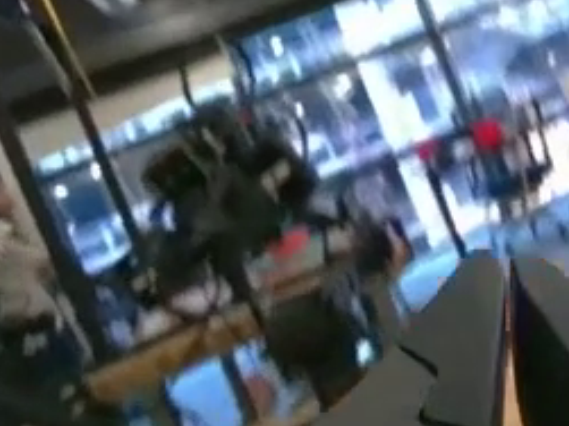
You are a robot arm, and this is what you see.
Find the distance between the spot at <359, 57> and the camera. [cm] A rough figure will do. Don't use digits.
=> four hundred thirty-two centimetres
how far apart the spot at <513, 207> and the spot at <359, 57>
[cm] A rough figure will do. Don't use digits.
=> one hundred thirty centimetres
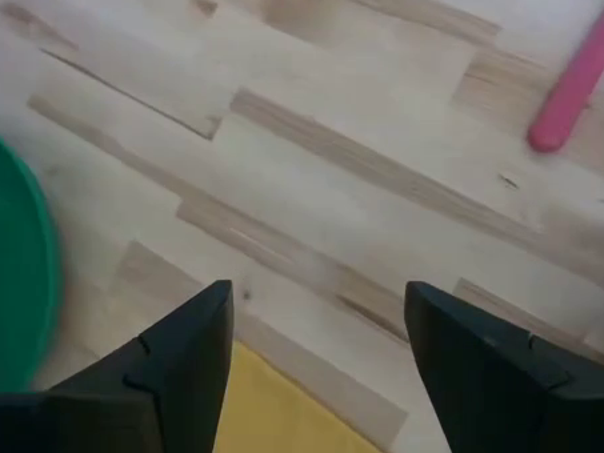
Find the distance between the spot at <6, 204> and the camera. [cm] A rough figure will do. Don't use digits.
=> thirty-three centimetres
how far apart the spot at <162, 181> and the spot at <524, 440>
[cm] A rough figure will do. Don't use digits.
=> twenty-eight centimetres
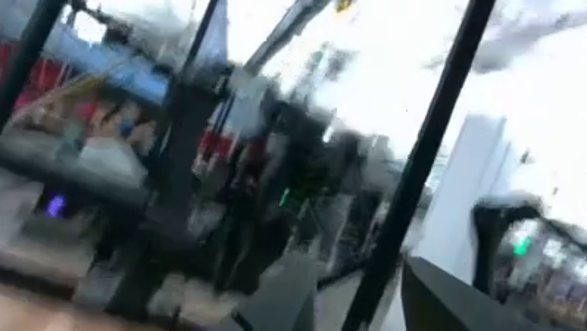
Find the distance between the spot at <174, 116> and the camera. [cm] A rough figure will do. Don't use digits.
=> seventy-four centimetres
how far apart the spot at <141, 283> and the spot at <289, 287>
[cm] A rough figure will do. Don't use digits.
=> seventy-two centimetres
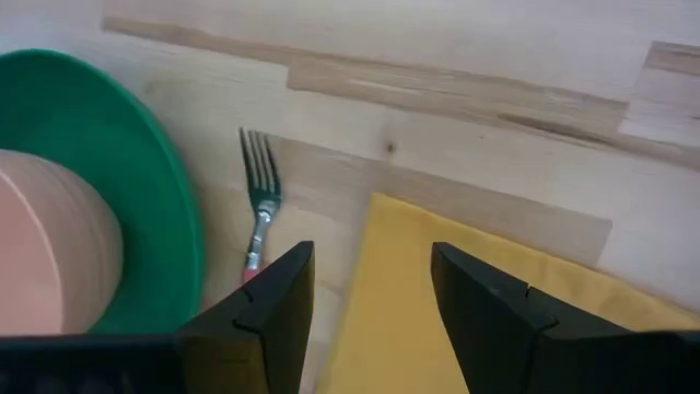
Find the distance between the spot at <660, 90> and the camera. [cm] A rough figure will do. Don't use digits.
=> seventeen centimetres
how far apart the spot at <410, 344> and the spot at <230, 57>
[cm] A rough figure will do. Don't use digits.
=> twenty-two centimetres
